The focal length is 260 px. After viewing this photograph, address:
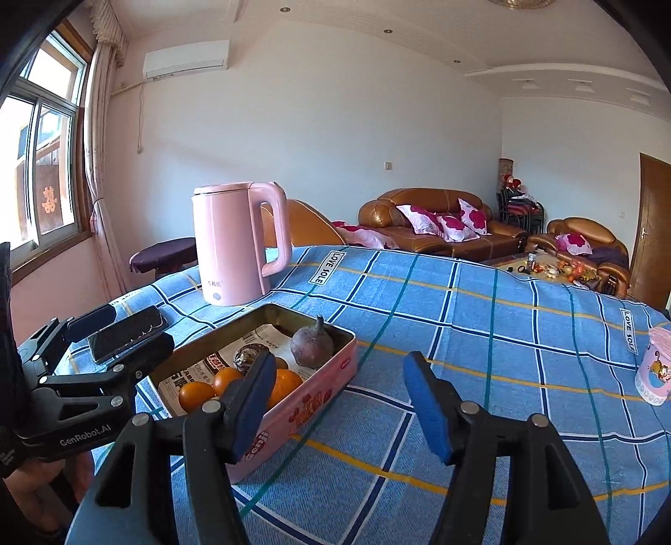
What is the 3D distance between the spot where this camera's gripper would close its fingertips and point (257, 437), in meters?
0.107

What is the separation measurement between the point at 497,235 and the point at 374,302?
116.96 inches

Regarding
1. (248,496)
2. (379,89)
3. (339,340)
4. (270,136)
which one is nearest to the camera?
(248,496)

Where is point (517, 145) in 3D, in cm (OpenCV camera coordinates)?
(298.6, -239.1, 301.7)

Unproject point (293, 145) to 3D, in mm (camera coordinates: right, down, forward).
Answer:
(-418, -1337, 2112)

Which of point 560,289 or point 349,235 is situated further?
point 349,235

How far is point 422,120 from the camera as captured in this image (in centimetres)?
256.3

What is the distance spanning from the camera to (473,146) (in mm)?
3023

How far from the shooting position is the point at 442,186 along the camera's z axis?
2999 millimetres

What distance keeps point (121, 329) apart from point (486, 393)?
21.46 inches

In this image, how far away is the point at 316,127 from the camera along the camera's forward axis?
212.7 cm

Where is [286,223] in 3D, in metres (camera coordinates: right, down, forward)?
(-0.088, -0.110, 0.419)

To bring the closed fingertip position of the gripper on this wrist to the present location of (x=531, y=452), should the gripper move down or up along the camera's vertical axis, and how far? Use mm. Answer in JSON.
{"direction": "down", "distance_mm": 17}

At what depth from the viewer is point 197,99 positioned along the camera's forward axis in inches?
60.72

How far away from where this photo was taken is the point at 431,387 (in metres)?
0.092

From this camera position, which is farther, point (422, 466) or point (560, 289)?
point (560, 289)

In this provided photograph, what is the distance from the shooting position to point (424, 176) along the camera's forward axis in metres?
2.840

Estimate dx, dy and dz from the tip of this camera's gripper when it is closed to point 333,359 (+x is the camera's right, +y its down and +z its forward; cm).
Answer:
(-0.6, 3.1, 11.0)

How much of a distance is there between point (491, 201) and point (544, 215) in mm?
949

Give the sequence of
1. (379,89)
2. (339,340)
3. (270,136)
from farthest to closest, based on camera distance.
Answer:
(379,89)
(270,136)
(339,340)

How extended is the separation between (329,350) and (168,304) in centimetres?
35.2

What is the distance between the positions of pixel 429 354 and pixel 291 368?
170 millimetres

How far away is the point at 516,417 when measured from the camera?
0.194 meters

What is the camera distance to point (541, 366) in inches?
9.76

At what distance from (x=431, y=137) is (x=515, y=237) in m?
1.633

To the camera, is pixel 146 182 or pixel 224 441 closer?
pixel 224 441

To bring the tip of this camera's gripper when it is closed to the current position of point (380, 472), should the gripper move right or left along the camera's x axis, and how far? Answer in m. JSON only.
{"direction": "right", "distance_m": 0.033}
